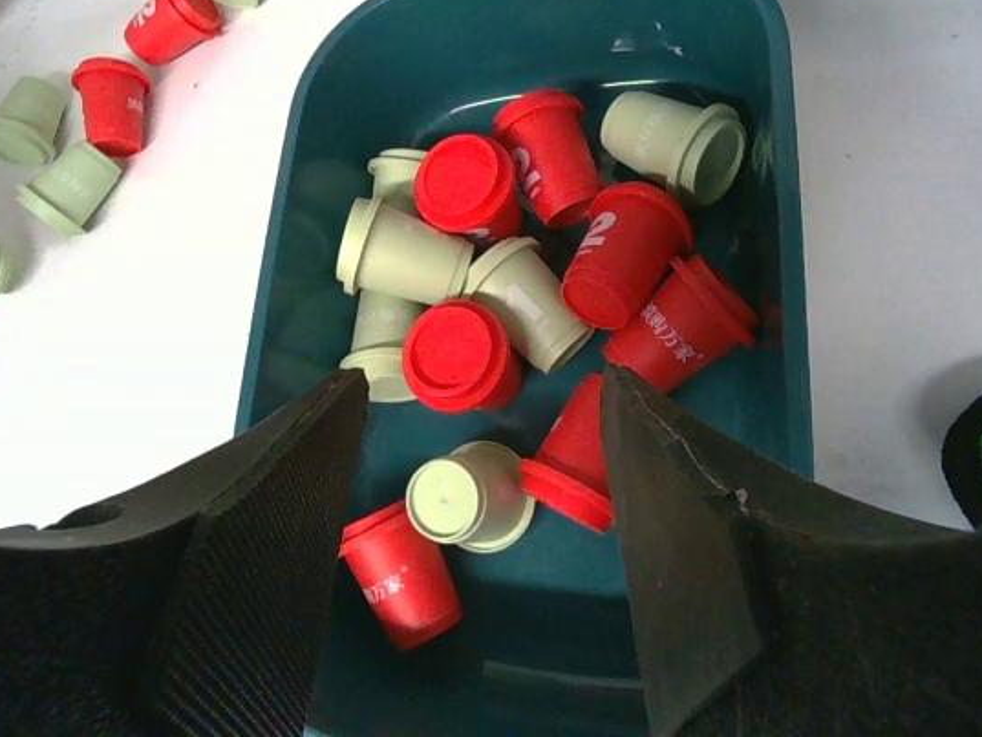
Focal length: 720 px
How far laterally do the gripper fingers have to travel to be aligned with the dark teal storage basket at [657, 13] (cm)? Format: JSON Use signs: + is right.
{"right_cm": 6.6}
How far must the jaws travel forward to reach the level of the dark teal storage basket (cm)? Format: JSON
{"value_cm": 15.3}
